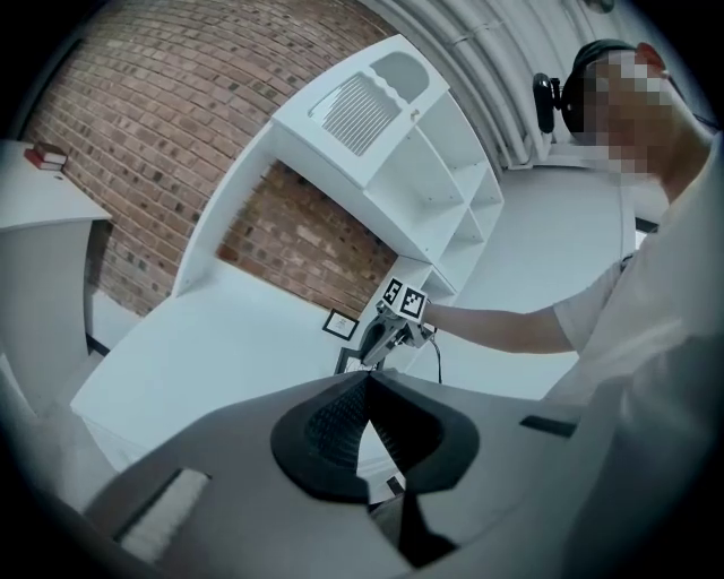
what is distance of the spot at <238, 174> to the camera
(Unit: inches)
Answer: About 12.7 inches.
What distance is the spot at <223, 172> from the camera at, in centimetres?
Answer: It's 47.4 centimetres away.
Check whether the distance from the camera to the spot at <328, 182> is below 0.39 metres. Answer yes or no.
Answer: No.
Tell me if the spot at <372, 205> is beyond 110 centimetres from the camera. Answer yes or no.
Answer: No.
